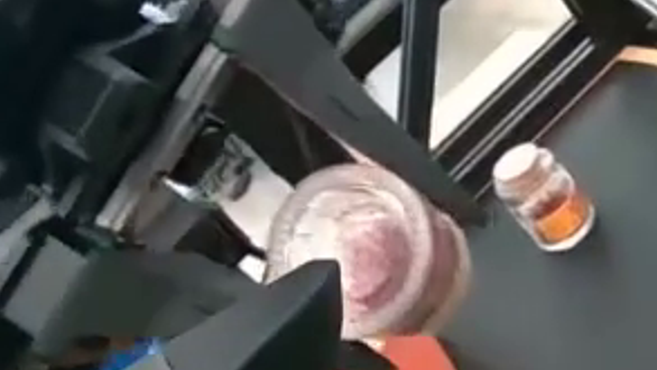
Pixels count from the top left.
Query: Is the surface at x=637, y=263 nearer to the camera than the surface at x=25, y=326, or the other way round?
Result: surface at x=25, y=326
Query: I'd like to know which is nearer the camera: the surface at x=75, y=254 or the surface at x=566, y=126.
Result: surface at x=75, y=254
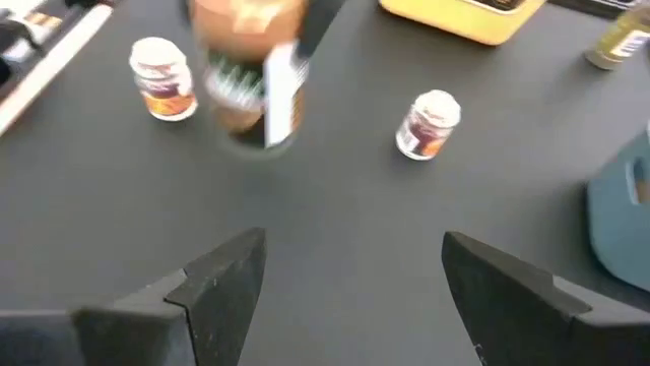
Query: Is the surface at x=545, y=145 nearer to the camera than the surface at x=275, y=221, or the other way round?
Result: surface at x=275, y=221
Query: I'd like to know which is nearer the camera: the surface at x=493, y=185 or the surface at x=318, y=239.
Result: surface at x=318, y=239
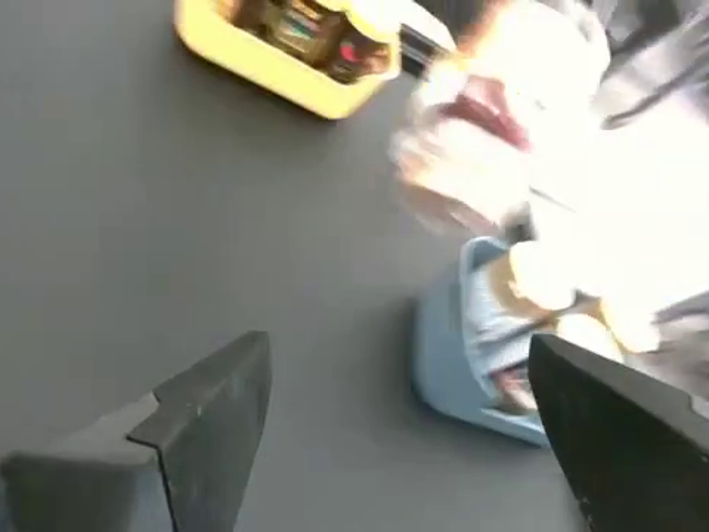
Query: Is the surface at x=677, y=451 nearer to the camera than the surface at x=406, y=439, or the other way round?
Result: surface at x=677, y=451
Query: I'd like to know which is nearer the camera: the surface at x=398, y=467 or the surface at x=214, y=111.
Result: surface at x=398, y=467
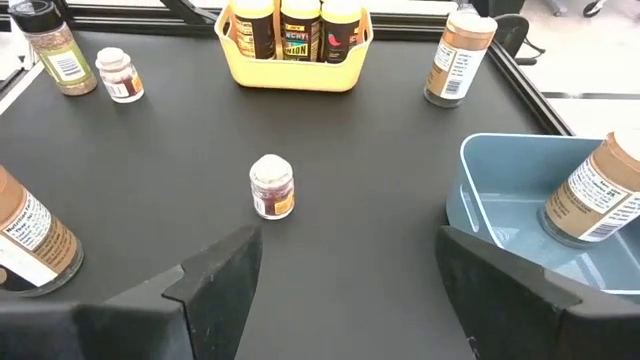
Query: Is the surface at x=160, y=205 nearer to the camera than the surface at x=605, y=49, or the other way round?
Result: surface at x=160, y=205
Query: I'd like to know which is nearer the camera: the surface at x=71, y=66 or the surface at x=508, y=221.
Result: surface at x=508, y=221
